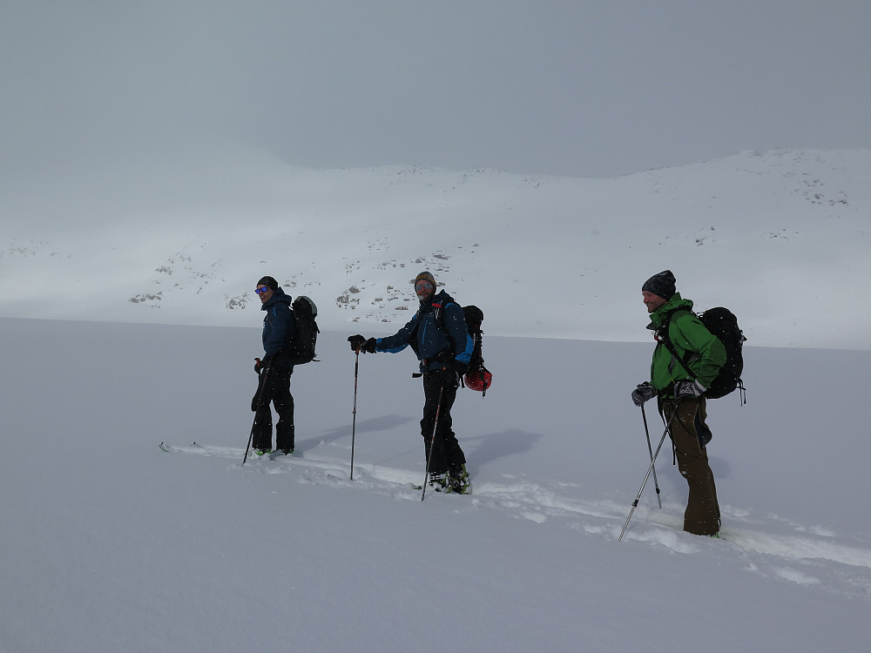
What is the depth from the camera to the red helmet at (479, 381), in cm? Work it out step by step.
Edges: (463, 379), (492, 379)
Actual span parallel to the image plane ≈ 28.8 cm
Apparent span = 492 - 463 = 29 px
Focal length ≈ 510 px
Depth = focal length · actual span / apparent span = 510 · 28.8 / 29 = 506.5 cm
